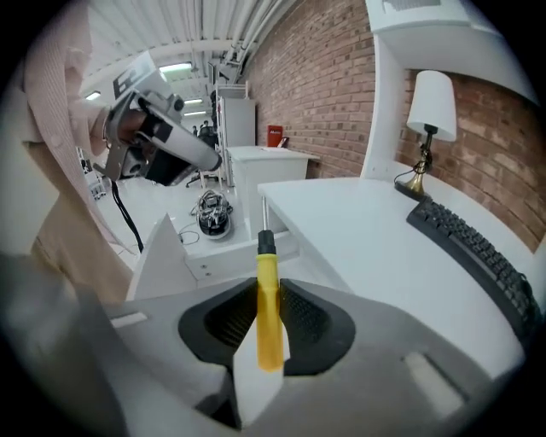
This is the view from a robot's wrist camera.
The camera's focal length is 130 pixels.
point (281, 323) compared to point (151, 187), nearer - Point (281, 323).
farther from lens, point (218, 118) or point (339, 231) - Point (218, 118).
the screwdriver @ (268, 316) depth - 97 mm.
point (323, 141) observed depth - 838 mm.
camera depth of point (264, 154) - 860 mm.
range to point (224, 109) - 1577 mm.
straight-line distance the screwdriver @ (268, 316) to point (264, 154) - 932 mm.
